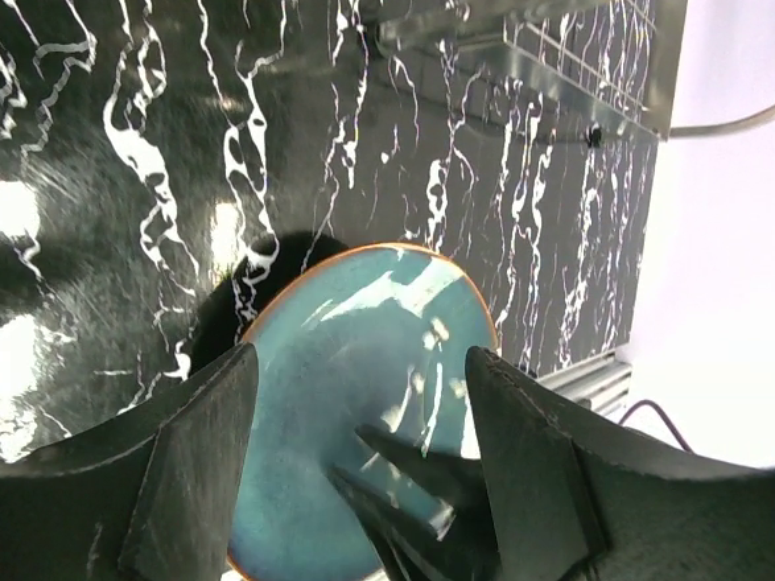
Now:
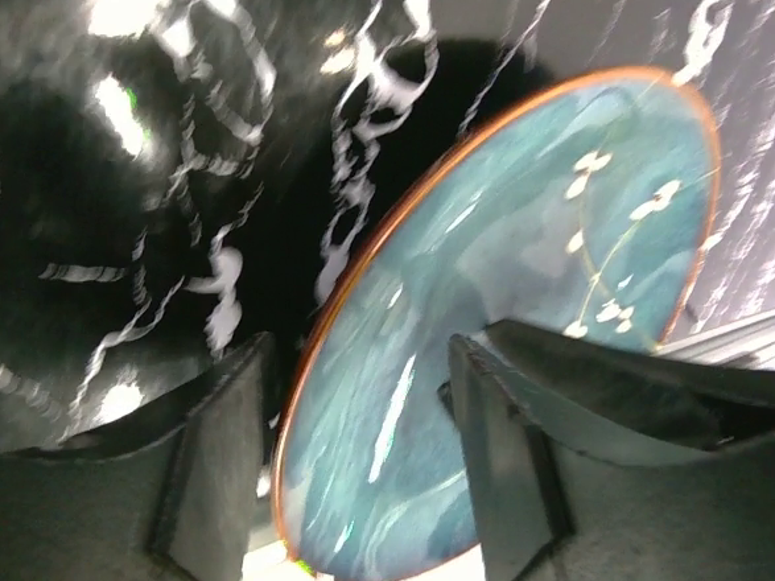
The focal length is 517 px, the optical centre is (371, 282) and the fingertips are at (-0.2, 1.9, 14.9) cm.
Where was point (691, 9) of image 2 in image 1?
[421, 190]
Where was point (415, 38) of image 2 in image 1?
[266, 234]
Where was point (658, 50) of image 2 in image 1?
[408, 214]
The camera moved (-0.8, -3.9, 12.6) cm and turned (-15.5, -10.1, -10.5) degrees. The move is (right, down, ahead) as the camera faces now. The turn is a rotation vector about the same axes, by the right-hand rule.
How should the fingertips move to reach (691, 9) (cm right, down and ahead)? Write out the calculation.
In image 1: (421, 190)
Lens distortion: small
Corrected for the turn = (421, 190) rotated by (15.5, 10.1, 10.5) degrees = (557, 50)
Parallax in x = 557 − 691 = -134 px
Pixels from centre = 557 − 371 = 186 px
Depth = (focal length × move right − pixels from centre × move ahead) ÷ parallax = (517 × (-0.8) − 186 × 12.6) ÷ (-134) = (-413.6 − 2343.6) ÷ (-134) = -2757.2 ÷ (-134) = 20.6 cm
Right of the camera ≈ 13.0 cm
Down from the camera ≈ -11.1 cm
Offset = (right, down, depth) − fingertips = (13.0, -11.1, 20.6) − (-0.2, 1.9, 14.9) = (13.2, -13.0, 5.7) cm
Between the fingers? no
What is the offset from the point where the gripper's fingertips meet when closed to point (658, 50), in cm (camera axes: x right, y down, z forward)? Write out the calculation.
In image 1: (408, 214)
Lens distortion: small
Corrected for the turn = (408, 214) rotated by (15.5, 10.1, 10.5) degrees = (535, 76)
Parallax in x = 535 − 658 = -123 px
Pixels from centre = 535 − 371 = 164 px
Depth = (focal length × move right − pixels from centre × move ahead) ÷ parallax = (517 × (-0.8) − 164 × 12.6) ÷ (-123) = (-413.6 − 2066.4) ÷ (-123) = -2480 ÷ (-123) = 20.2 cm
Right of the camera ≈ 11.4 cm
Down from the camera ≈ -9.2 cm
Offset = (right, down, depth) − fingertips = (11.4, -9.2, 20.2) − (-0.2, 1.9, 14.9) = (11.6, -11.1, 5.3) cm
Between the fingers? no
